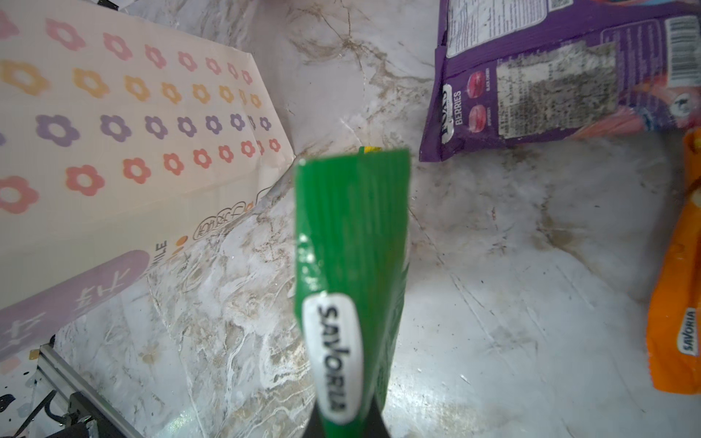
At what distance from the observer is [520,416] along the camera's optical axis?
168 mm

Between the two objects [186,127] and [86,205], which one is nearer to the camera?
[86,205]

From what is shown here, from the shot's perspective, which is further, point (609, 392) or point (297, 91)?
point (297, 91)

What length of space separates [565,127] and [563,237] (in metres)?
0.07

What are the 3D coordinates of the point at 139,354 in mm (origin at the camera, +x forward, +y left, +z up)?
(377, 317, -197)

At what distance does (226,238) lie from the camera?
0.32 meters

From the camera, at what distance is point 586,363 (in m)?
0.16

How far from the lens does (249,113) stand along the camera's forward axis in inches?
9.22

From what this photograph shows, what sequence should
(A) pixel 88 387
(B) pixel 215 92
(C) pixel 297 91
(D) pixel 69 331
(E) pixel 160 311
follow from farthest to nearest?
(D) pixel 69 331 > (A) pixel 88 387 > (E) pixel 160 311 > (C) pixel 297 91 > (B) pixel 215 92

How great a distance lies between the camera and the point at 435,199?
0.21 m

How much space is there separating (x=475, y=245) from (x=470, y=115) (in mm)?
92

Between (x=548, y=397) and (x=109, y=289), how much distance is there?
0.935 ft

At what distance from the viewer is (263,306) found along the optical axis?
27.8cm

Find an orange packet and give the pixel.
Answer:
(678, 288)

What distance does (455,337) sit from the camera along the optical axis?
0.19 meters

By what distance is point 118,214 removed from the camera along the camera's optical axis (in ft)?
0.44

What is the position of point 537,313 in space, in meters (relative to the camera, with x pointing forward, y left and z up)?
(0.170, -0.133, -0.062)

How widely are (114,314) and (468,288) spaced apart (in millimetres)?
558
